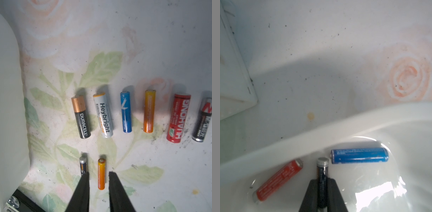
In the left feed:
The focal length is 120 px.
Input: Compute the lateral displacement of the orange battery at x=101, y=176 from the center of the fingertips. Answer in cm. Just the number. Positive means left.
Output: -0.7
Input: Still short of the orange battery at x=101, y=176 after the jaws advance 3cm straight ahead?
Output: Yes.
